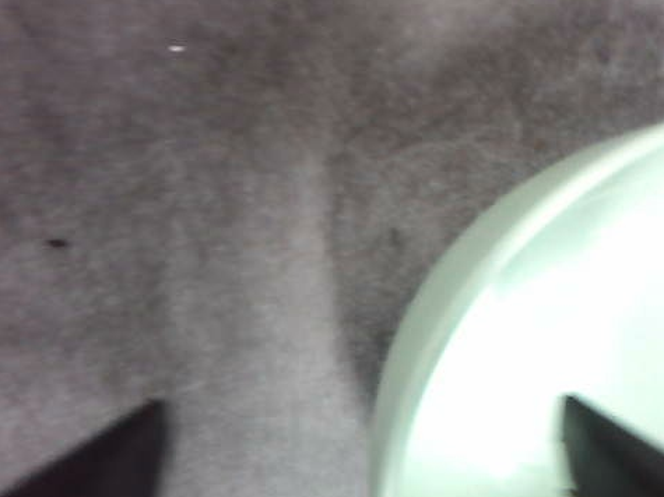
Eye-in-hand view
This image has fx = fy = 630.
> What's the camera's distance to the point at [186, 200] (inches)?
approximately 5.5in
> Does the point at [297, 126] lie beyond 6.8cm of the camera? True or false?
true
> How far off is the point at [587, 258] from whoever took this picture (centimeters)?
approximately 15.4cm
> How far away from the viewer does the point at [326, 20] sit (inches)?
approximately 5.5in
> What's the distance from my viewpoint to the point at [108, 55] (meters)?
approximately 0.133m
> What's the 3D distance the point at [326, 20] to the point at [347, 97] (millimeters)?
approximately 17mm
